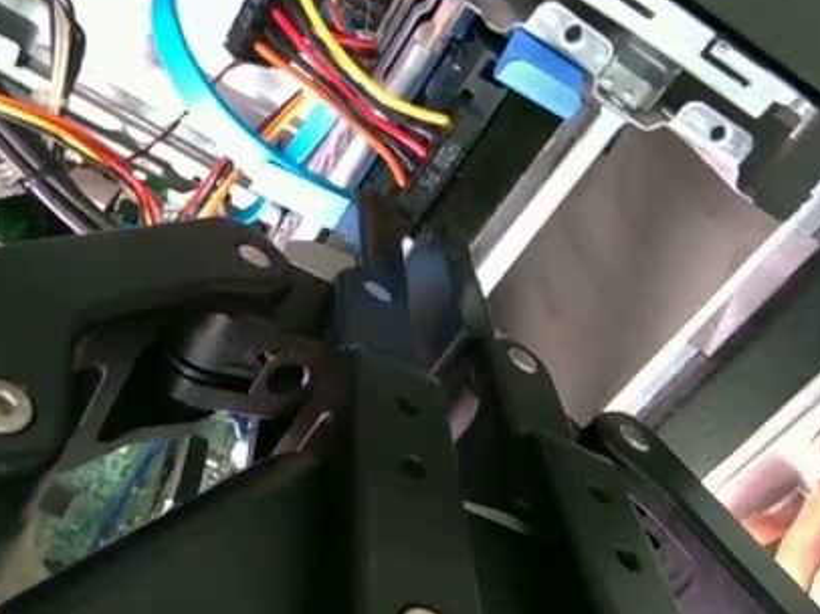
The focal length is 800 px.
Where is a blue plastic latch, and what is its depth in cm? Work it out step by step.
Position in the image: (532, 67)
Endpoints: (503, 51), (580, 95)
Size in pixels = √((580 − 503)² + (95 − 51)²) = 89 px
Actual size ≈ 1.7 cm
Distance = focal length × actual size ÷ size in pixels = 800 × 1.7 ÷ 89 = 15.3 cm
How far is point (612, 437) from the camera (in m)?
0.120
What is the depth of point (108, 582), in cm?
6.5
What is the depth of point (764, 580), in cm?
9.9
